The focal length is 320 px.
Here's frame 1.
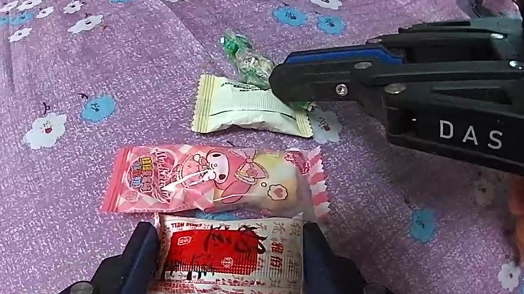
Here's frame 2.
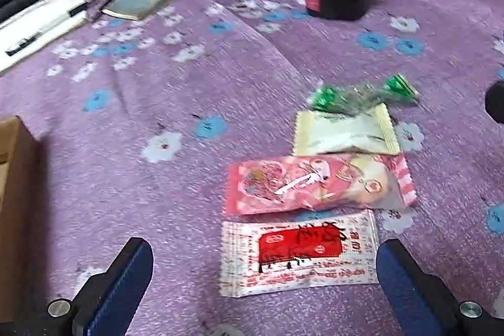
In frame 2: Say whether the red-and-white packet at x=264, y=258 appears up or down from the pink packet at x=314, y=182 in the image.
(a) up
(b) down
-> (b)
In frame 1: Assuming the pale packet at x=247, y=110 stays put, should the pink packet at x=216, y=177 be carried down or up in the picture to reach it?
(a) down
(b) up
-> (b)
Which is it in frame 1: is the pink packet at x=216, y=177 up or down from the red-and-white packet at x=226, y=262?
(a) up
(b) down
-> (a)
